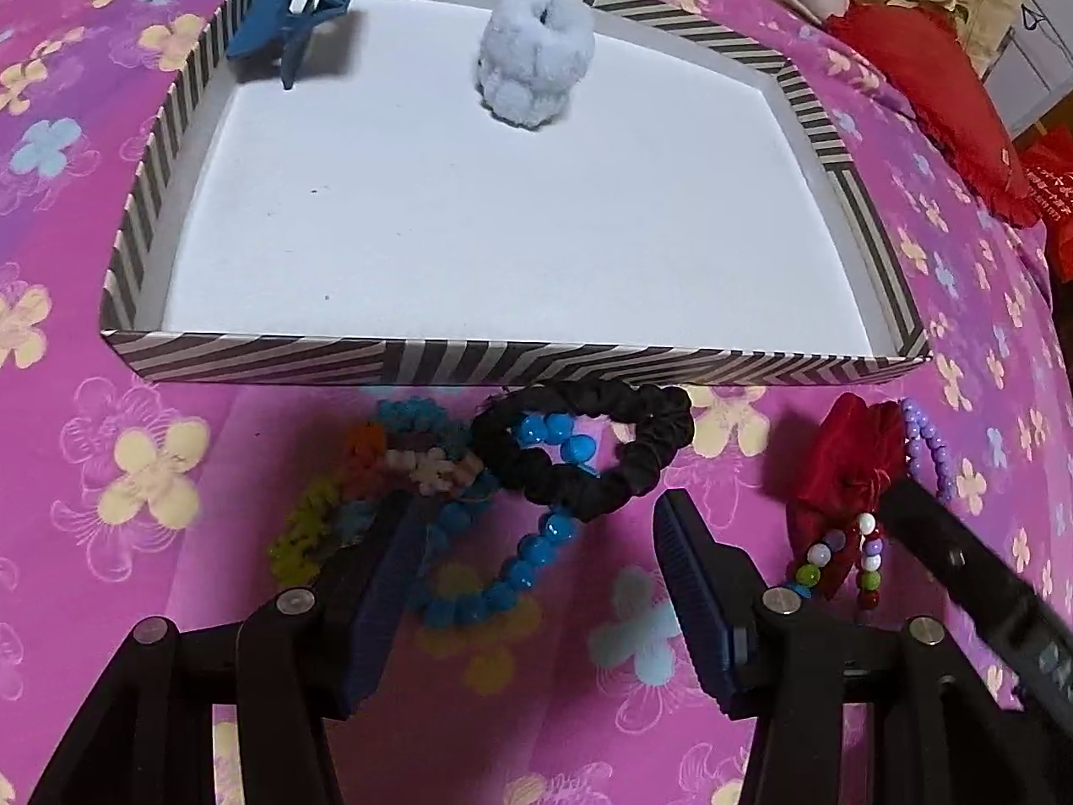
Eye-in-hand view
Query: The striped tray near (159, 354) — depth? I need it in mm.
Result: Roughly 106 mm.
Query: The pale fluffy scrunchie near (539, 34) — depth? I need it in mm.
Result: Roughly 170 mm.
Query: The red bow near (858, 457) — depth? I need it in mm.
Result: Roughly 175 mm.
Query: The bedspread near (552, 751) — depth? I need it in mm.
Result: Roughly 127 mm.
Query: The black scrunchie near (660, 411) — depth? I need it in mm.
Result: Roughly 170 mm.
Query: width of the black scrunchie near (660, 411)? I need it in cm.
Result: Roughly 4.2 cm.
